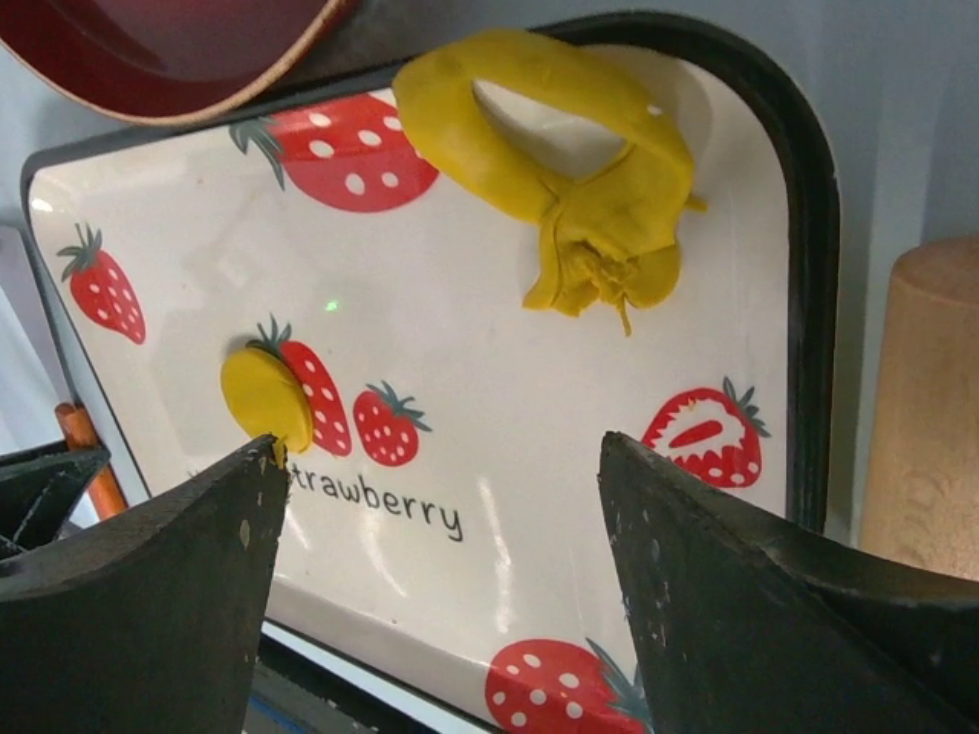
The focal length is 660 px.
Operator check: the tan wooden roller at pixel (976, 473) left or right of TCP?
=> It's right for the tan wooden roller at pixel (976, 473).
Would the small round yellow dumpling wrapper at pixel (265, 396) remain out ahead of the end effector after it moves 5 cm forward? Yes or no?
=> Yes.
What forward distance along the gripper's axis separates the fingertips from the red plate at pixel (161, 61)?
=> It's 15.1 cm.
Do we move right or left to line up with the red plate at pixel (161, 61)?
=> Left!
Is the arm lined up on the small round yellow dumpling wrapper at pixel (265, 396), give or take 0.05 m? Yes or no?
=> No.
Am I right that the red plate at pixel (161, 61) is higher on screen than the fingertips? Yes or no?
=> Yes.
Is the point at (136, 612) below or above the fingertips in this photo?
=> The point at (136, 612) appears below the fingertips in the photo.
